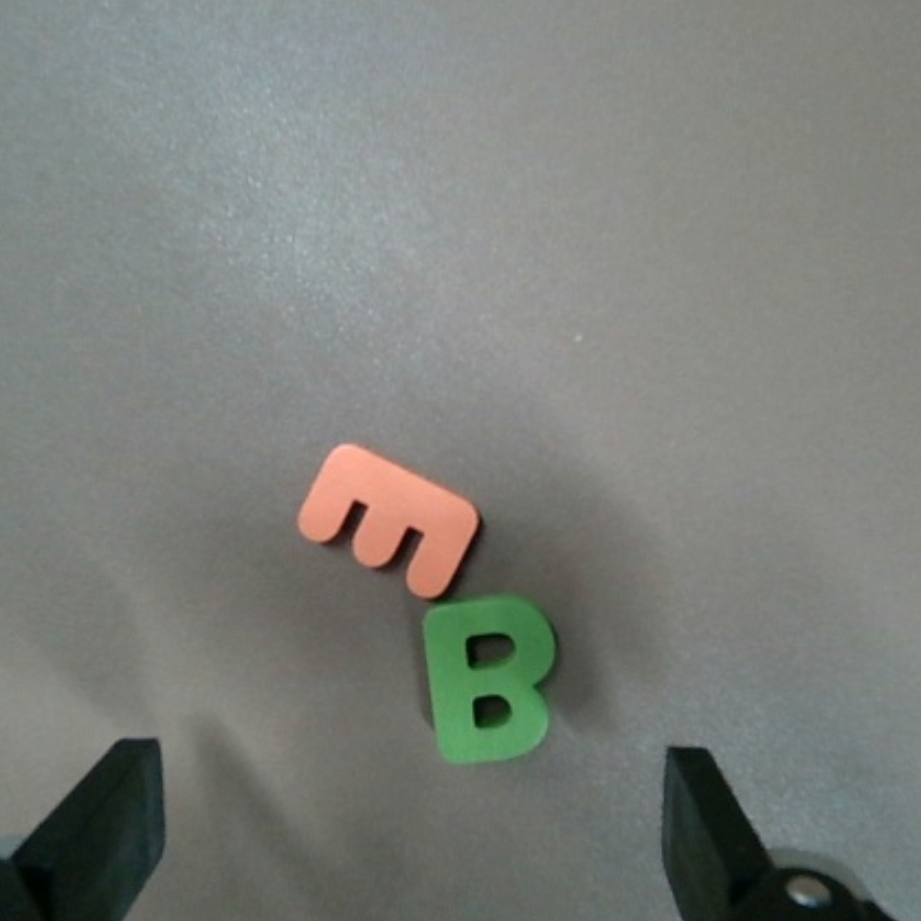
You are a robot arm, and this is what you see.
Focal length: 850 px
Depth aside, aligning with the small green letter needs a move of 10 millimeters to the right and 19 millimeters up.
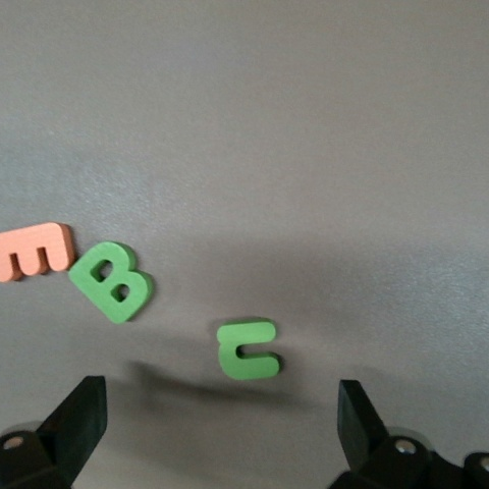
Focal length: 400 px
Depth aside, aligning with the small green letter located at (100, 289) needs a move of 51 millimeters to the left and 45 millimeters up.
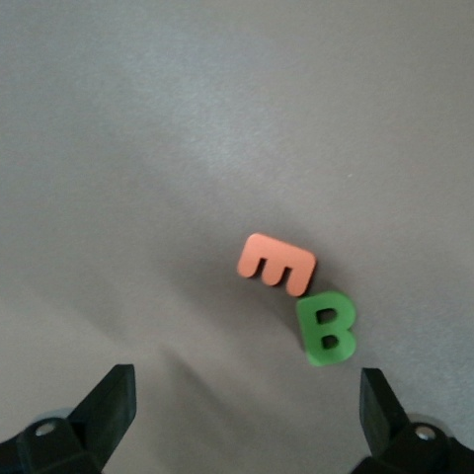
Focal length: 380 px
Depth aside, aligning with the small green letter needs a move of 33 millimeters to the right and 12 millimeters up.
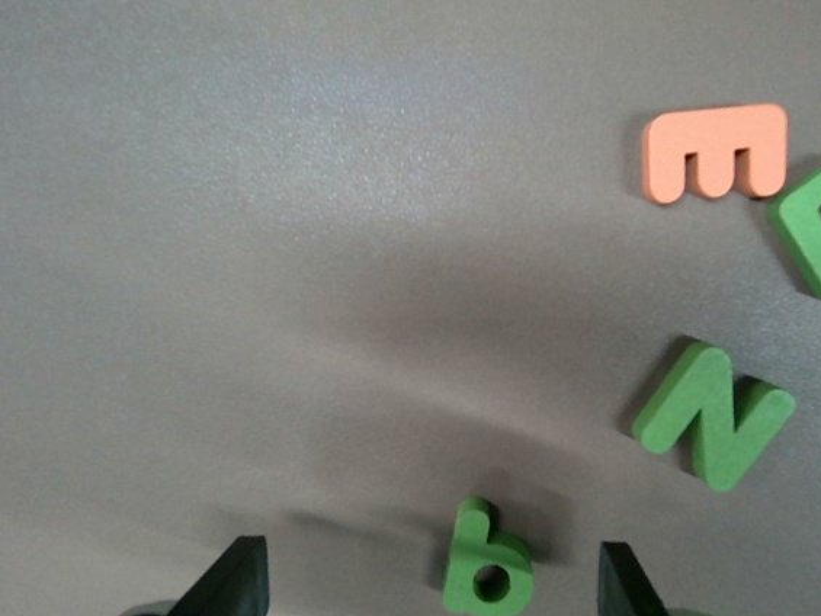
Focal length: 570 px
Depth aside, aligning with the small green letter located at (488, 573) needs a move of 16 millimeters to the right and 1 millimeter down.
